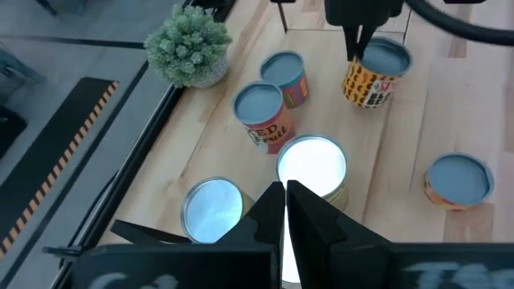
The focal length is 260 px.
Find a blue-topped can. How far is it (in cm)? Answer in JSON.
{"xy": [283, 71], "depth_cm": 37.7}
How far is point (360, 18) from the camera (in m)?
0.246
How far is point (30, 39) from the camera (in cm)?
310.6
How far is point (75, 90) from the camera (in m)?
2.311
